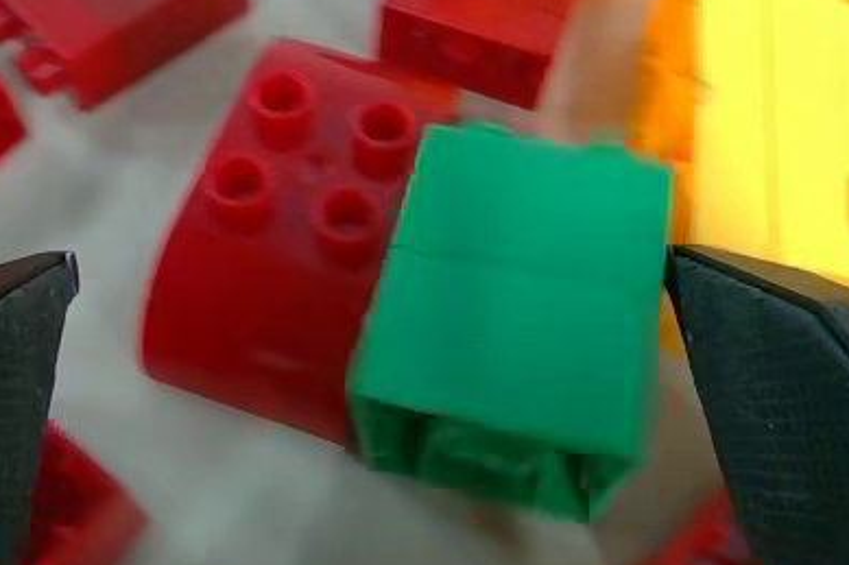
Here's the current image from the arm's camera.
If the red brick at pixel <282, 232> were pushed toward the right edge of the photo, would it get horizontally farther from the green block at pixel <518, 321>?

No.

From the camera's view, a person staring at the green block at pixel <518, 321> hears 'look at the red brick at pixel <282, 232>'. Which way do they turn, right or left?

Left.

